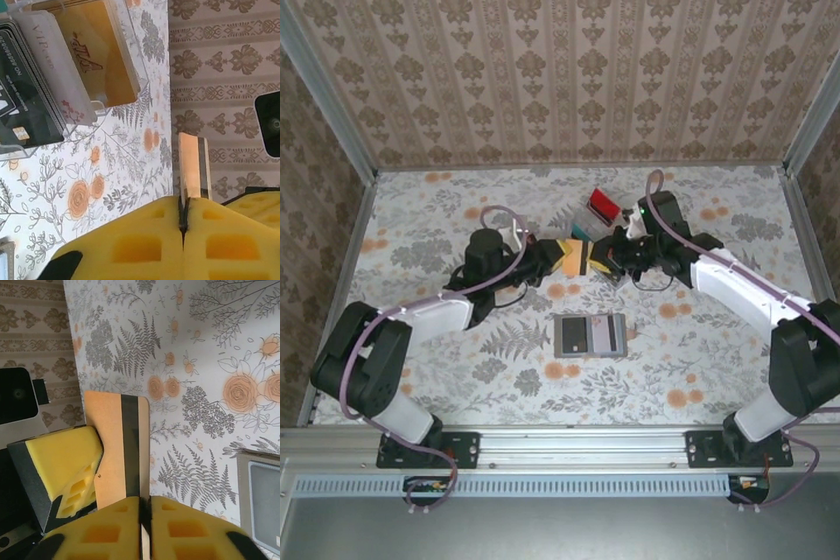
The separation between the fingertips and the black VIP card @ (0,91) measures 17.0 centimetres.
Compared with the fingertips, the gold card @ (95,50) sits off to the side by 6.1 centimetres left.
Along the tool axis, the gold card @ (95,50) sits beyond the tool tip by 15.4 centimetres.
